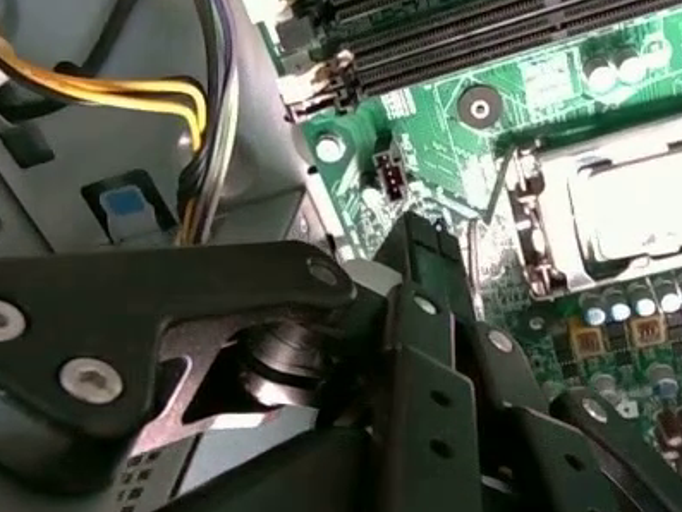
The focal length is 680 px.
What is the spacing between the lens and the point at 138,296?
0.294 feet

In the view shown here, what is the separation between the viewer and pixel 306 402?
4.39 inches

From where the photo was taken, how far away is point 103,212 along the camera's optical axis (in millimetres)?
234

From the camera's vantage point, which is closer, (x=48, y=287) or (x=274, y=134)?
(x=48, y=287)

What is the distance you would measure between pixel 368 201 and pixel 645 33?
3.38 inches

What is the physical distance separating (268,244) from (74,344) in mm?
44

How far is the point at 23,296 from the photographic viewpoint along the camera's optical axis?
8.0cm

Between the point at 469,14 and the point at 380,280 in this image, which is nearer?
the point at 380,280

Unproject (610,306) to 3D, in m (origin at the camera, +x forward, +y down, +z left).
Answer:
(0.204, 0.015, -0.083)

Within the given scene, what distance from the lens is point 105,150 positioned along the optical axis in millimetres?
223

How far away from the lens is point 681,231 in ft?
0.615

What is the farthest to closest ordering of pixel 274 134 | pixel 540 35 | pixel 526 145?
pixel 274 134, pixel 526 145, pixel 540 35

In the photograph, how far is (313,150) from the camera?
20.0cm

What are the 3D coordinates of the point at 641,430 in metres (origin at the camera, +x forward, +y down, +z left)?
(0.236, 0.063, -0.109)

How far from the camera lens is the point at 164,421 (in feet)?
0.311

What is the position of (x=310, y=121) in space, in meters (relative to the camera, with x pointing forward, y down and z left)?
(0.196, -0.038, 0.009)

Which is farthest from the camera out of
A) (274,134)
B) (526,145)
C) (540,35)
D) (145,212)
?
(145,212)

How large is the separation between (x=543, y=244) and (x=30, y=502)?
0.533 ft

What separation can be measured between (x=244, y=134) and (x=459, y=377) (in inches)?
5.21

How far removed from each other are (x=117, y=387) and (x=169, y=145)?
155mm

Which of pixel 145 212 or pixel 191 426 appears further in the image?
pixel 145 212

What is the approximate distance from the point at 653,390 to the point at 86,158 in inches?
8.07

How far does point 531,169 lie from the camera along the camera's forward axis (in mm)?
190
